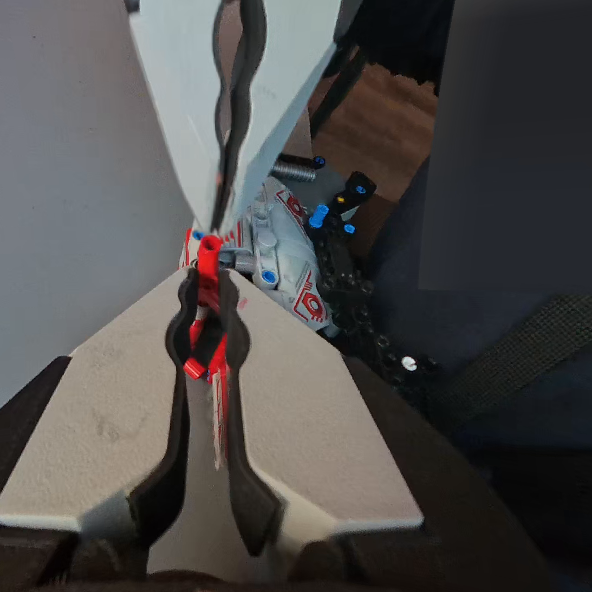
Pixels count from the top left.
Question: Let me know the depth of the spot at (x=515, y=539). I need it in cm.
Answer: Approximately 6.8 cm.

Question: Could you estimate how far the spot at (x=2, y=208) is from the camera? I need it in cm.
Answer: 17.7 cm from the camera.

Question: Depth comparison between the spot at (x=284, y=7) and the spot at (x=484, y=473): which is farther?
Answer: Probably the spot at (x=484, y=473).

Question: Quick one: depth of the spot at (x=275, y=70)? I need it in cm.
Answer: 13.0 cm, roughly.

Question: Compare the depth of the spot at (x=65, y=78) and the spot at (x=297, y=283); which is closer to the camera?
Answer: Going with the spot at (x=297, y=283).

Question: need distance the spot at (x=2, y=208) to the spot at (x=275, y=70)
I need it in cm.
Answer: Best guess: 13.7 cm.

